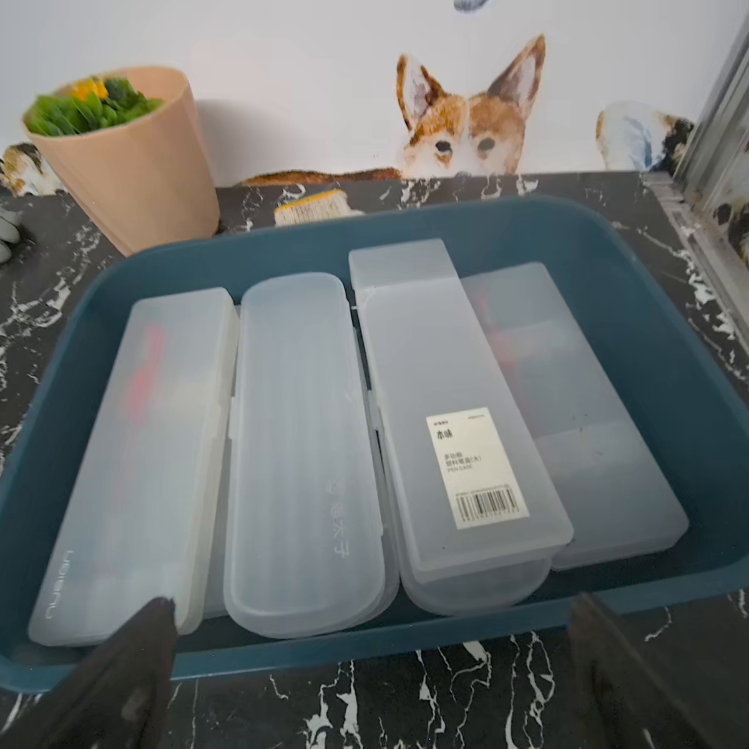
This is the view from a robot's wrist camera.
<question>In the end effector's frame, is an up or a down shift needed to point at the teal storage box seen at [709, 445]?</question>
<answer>You'd move down.</answer>
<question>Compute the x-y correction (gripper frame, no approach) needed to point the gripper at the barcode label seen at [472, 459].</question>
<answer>It's 4.6 cm right and 3.3 cm down in the gripper's frame.</answer>
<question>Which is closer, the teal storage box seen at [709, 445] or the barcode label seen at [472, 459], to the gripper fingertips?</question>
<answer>The barcode label, it's closer.</answer>
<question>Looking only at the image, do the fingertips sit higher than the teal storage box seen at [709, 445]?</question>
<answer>No.</answer>
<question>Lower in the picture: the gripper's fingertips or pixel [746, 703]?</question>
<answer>Pixel [746, 703] is lower in the picture.</answer>
